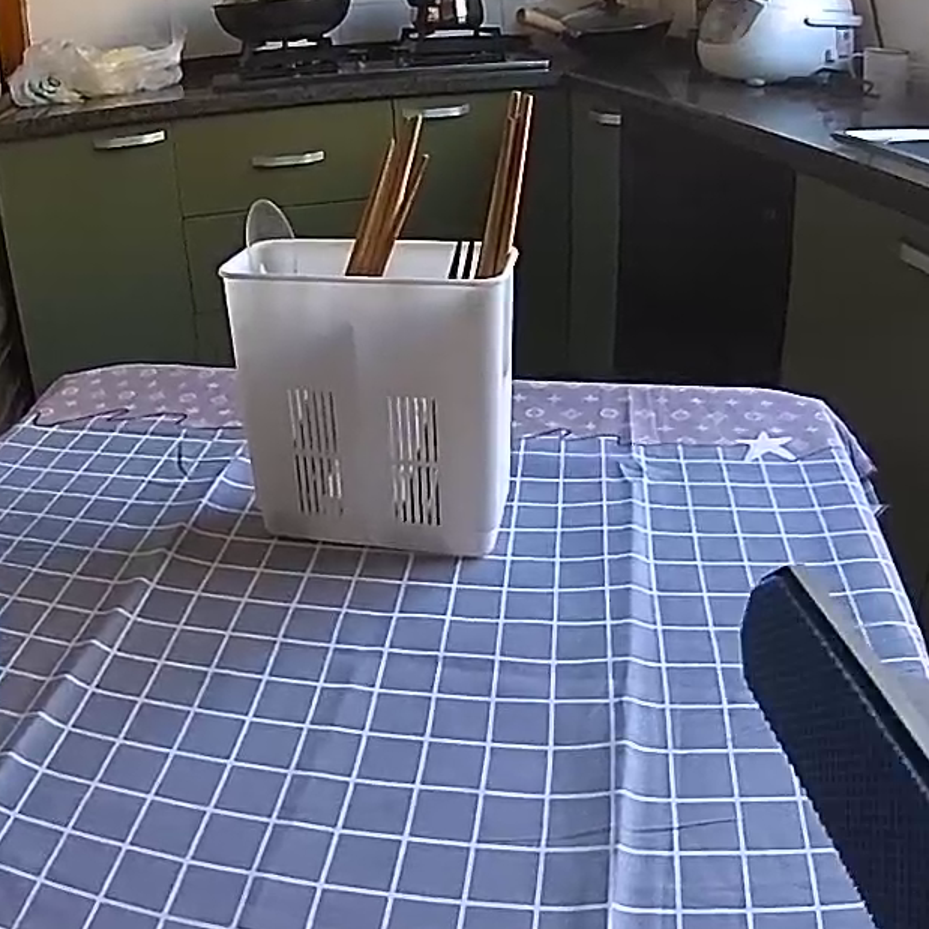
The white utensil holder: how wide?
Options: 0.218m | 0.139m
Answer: 0.139m
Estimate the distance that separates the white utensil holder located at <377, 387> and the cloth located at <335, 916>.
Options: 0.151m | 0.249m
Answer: 0.249m
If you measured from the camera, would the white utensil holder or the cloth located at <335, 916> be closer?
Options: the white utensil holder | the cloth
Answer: the cloth
